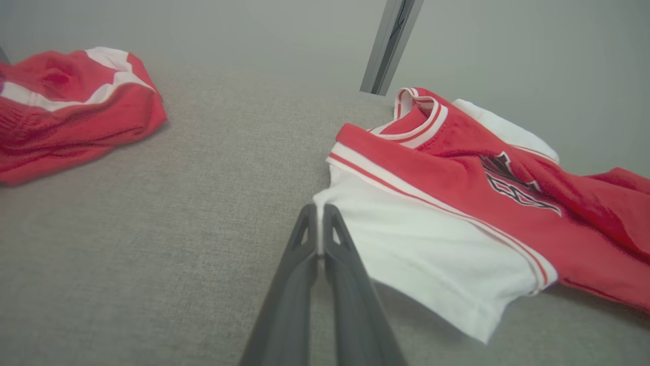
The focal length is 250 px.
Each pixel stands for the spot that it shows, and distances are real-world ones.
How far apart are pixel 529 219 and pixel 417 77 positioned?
52.9cm

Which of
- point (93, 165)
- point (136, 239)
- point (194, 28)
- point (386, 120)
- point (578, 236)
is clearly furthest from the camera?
point (194, 28)

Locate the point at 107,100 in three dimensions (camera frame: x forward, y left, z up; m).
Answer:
(0.168, 0.153, 0.066)

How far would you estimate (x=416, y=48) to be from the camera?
1.871ft

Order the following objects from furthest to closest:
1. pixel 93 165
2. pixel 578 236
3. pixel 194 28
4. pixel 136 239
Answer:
pixel 194 28, pixel 578 236, pixel 93 165, pixel 136 239

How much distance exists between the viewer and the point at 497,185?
0.712ft

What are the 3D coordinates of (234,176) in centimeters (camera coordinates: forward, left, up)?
(18.2, 6.6, 1.3)

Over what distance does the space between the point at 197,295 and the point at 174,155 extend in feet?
0.363

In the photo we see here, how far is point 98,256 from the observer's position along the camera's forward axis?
128 mm

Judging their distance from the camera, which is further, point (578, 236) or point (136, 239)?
point (578, 236)

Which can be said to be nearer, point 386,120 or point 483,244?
point 483,244

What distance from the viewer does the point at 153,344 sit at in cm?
10.9

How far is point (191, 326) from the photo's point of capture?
11.7 cm

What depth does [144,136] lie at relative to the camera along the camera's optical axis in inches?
7.34

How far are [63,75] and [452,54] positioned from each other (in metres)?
0.679

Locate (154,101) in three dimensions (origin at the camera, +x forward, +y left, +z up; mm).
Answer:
(196, 137, 74)

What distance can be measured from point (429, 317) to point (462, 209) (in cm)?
8.0

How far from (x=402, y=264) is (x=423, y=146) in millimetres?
135

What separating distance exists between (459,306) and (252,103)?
25.1 cm

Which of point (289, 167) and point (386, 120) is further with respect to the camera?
point (386, 120)

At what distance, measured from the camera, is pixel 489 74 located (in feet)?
1.950

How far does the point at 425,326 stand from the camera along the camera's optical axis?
138mm

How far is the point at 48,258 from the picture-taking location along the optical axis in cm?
12.2
